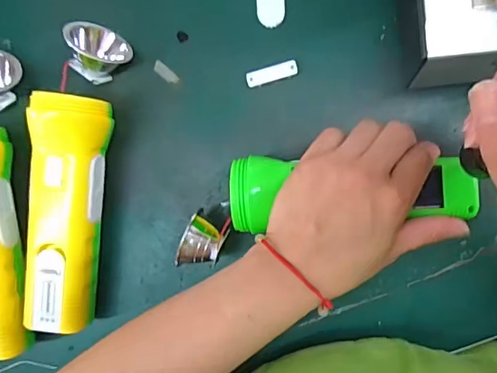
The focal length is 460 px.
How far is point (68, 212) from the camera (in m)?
0.305
